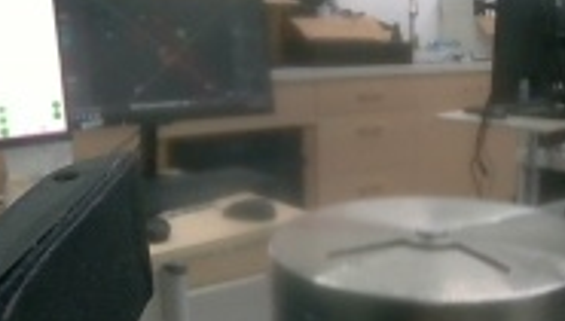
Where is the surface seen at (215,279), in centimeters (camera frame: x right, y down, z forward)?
(-25.7, 47.3, 271.0)

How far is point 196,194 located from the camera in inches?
58.20

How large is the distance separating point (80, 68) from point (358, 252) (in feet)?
4.663

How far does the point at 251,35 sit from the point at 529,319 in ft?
5.167

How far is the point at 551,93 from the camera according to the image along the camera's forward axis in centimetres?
193.9

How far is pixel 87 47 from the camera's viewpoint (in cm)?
143.4

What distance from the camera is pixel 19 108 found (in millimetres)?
1312

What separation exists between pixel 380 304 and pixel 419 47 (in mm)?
3442

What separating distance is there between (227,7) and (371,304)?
1.554m

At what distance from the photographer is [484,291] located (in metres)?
0.077

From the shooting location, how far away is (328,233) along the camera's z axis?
0.321ft

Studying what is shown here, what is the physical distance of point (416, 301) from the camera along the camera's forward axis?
7.6 centimetres

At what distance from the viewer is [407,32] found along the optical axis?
3472 mm

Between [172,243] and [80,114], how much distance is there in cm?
40.3

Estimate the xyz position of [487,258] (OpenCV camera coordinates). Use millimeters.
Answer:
(27, 13, 86)

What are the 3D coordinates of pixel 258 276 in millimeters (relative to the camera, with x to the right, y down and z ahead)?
(-91, 476, 2780)

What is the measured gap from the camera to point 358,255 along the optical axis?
9.0 centimetres
